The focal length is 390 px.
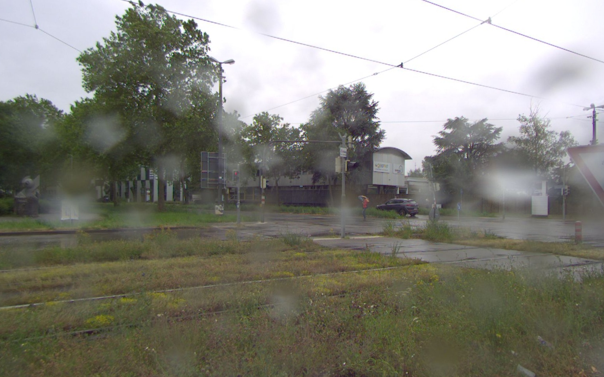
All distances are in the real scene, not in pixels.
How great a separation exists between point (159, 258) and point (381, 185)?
5769 centimetres

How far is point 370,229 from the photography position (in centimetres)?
1602

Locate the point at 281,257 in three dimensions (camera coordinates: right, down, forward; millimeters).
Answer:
(-468, 1528, 8829)

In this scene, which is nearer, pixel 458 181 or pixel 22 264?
pixel 22 264

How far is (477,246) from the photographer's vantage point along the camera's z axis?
38.3 ft

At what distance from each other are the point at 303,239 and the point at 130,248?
5.11 metres

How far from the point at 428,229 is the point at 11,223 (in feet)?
52.6

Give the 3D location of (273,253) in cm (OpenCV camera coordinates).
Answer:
(-71, 155, 950)

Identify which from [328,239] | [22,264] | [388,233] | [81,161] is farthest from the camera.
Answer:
[81,161]

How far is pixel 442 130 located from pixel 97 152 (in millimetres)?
63239

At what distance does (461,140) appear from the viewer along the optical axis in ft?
247

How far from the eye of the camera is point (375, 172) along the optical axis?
59.5m

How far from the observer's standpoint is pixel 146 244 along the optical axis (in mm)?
9724

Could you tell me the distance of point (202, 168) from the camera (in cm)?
2865

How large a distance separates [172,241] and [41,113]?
231 ft

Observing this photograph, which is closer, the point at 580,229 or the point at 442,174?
the point at 580,229

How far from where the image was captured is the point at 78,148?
122ft

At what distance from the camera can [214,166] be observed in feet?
95.4

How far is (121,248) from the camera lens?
9.22 m

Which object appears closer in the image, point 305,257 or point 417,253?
point 305,257

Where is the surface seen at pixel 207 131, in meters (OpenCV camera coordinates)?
(-7.80, -4.55, 31.92)

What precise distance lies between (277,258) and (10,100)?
72493mm

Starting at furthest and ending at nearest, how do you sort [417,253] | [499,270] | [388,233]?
[388,233] → [417,253] → [499,270]
